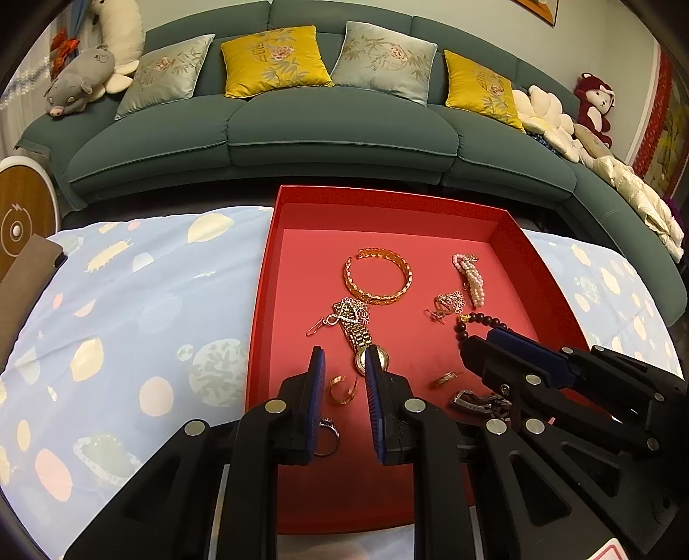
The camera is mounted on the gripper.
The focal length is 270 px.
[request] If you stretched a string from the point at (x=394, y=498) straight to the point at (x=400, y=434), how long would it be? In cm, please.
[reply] Close to 9.0 centimeters.
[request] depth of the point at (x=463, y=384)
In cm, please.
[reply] I'd estimate 16.8 centimeters.
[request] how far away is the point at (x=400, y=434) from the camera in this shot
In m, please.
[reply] Its depth is about 0.070 meters.
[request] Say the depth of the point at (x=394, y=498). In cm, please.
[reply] Close to 11.6 centimeters.
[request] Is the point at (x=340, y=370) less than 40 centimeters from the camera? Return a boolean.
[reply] True
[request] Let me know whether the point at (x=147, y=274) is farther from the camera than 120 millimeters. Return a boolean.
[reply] True
